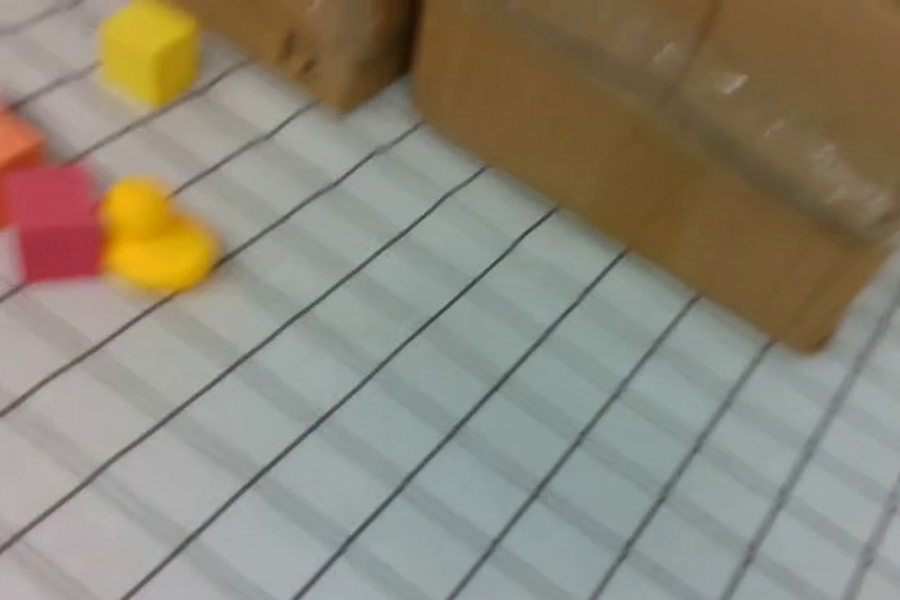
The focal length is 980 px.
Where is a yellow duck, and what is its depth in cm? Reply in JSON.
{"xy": [160, 251], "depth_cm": 44.2}
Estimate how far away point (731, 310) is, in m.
0.538
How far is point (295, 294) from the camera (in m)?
0.471
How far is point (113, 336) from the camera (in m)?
0.434
